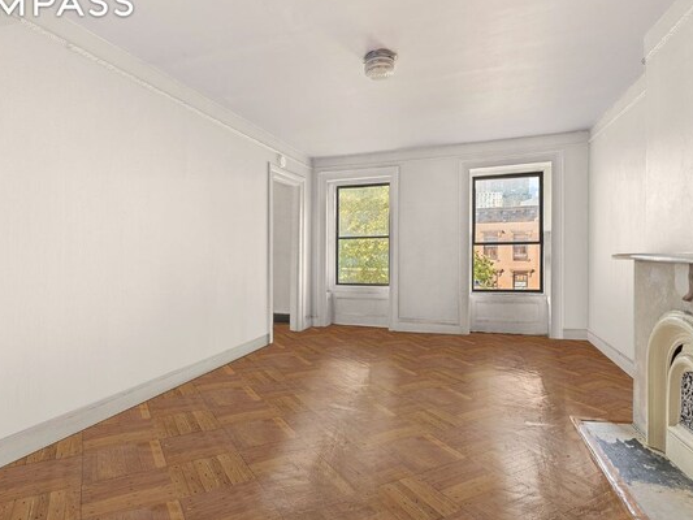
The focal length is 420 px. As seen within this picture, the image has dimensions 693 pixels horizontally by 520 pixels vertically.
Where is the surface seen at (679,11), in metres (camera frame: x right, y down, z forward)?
(1.83, -1.37, 2.37)

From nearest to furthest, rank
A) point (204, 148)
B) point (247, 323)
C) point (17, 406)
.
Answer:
point (17, 406) < point (204, 148) < point (247, 323)

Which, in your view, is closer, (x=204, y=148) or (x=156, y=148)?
(x=156, y=148)

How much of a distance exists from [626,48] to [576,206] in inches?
97.4

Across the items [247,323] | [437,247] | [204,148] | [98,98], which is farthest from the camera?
[437,247]

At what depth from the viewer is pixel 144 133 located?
3.21m

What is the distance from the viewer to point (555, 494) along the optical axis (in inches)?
76.5

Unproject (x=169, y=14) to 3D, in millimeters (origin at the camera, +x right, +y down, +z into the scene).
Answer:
(-1094, -1515, 2593)

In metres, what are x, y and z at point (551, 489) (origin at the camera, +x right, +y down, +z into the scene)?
(0.95, 1.06, 1.98)

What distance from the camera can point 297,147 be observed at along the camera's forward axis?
19.0 ft

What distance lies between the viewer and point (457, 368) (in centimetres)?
413

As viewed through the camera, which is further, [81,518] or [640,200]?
[640,200]

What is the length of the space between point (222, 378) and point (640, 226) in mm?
3786

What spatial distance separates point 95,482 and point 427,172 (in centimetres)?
520

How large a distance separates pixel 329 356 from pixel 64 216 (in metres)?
2.91

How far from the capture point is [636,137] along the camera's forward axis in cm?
368

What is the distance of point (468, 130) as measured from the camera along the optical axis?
16.9ft

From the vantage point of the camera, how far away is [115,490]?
1.94 metres

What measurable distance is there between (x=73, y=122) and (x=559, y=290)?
5350 mm

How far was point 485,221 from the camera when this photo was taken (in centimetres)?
617

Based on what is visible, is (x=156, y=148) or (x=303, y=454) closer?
(x=303, y=454)

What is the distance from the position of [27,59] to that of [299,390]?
2834 mm

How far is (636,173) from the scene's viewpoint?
3670 mm
